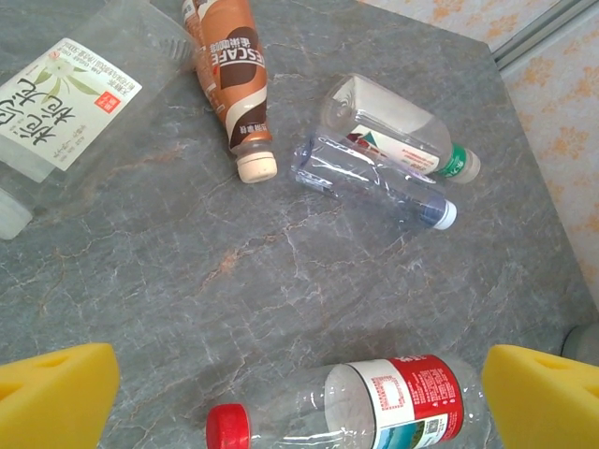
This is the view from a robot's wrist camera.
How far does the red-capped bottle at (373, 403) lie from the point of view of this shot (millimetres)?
247 millimeters.

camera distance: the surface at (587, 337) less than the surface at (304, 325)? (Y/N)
N.

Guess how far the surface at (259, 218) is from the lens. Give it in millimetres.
319 millimeters.

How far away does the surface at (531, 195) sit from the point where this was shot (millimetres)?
560 millimeters.

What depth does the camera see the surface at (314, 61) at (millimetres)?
419 millimeters.

